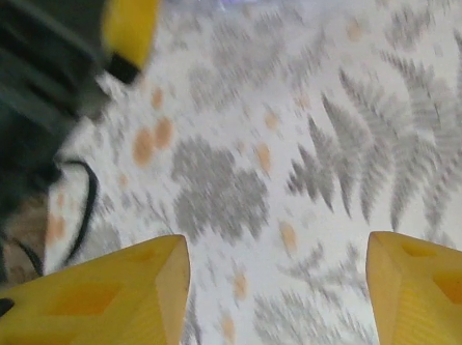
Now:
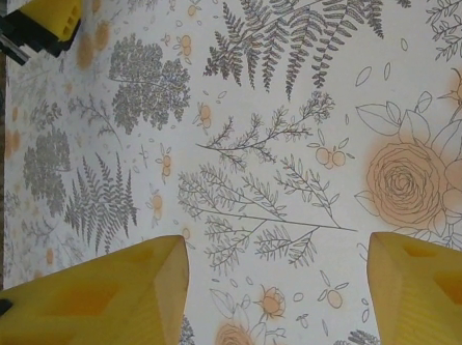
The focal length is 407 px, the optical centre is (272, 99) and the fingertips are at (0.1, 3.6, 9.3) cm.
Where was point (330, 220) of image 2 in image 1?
out of view
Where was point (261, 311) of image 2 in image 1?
out of view
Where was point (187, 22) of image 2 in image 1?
[265, 132]
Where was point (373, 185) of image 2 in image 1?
out of view
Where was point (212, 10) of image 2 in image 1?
[295, 124]
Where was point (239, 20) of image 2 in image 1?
[329, 139]
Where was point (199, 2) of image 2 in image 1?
[279, 113]
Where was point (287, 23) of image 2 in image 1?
[389, 150]
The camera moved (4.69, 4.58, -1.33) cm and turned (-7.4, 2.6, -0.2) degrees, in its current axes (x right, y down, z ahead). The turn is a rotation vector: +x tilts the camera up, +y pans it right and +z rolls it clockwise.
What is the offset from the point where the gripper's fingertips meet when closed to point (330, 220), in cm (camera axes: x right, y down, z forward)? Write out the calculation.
Match in image 1: out of view, so can't triangulate
Depth by eye ≈ 22.2 cm
Right of the camera = (x - centre x) * depth / focal length = (330 - 272) * 22.2 / 407 = 3.2 cm
Down from the camera = (y - centre y) * depth / focal length = (220 - 99) * 22.2 / 407 = 6.6 cm
From the fingertips = (right, down, depth) - fingertips = (3.2, 6.6, 22.2) - (0.1, 3.6, 9.3) = (3.1, 3.0, 12.9) cm
Between the fingers? no
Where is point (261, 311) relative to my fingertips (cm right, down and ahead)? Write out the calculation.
Match in image 1: out of view, so can't triangulate
Depth by eye ≈ 25.4 cm
Right of the camera ≈ -0.7 cm
Down from the camera ≈ 13.4 cm
From the fingertips = (right, down, depth) - fingertips = (-0.7, 13.4, 25.4) - (0.1, 3.6, 9.3) = (-0.8, 9.8, 16.1) cm
Between the fingers? no
